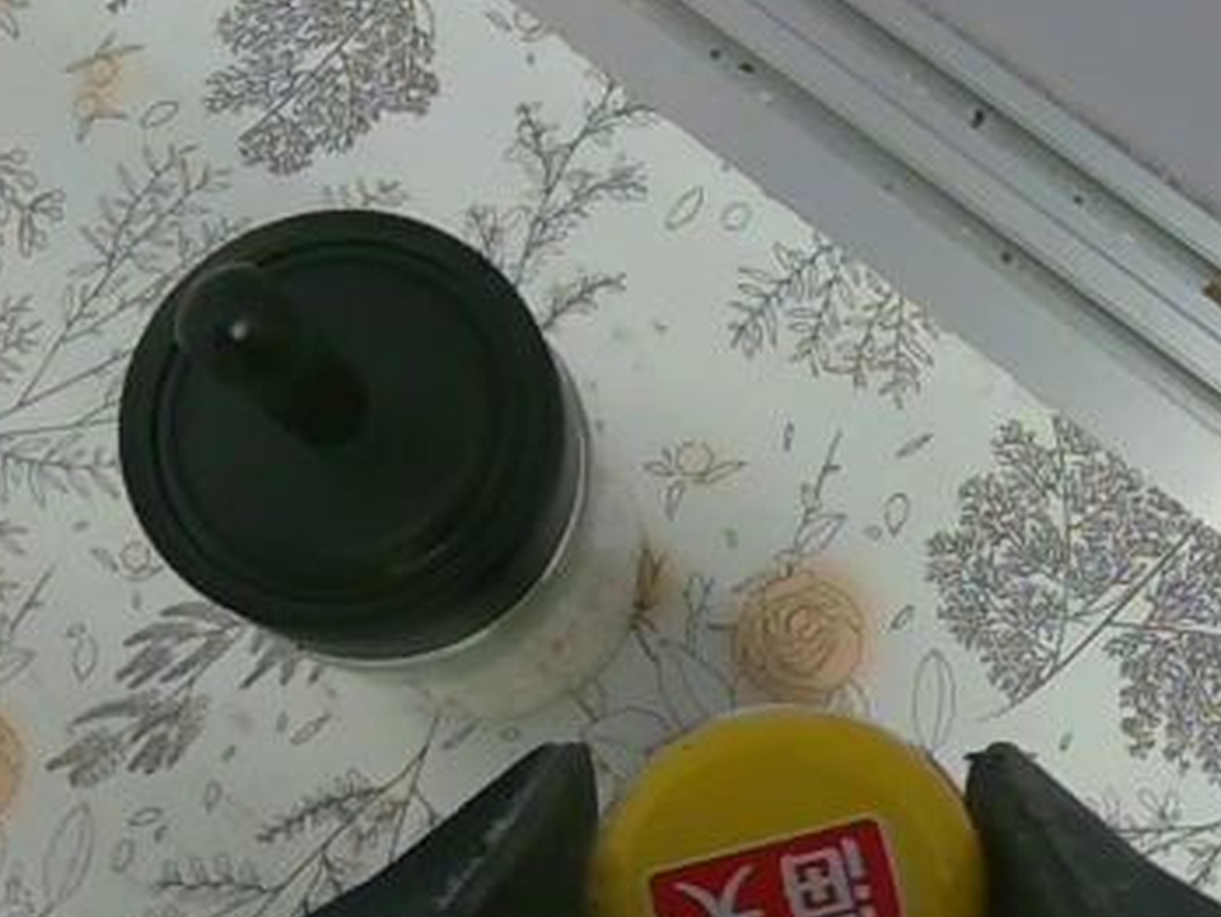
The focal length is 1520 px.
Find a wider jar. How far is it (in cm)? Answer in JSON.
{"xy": [379, 498], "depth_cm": 20.7}
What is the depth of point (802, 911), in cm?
11.7
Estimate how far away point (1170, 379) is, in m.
0.35
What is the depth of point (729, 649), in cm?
31.5
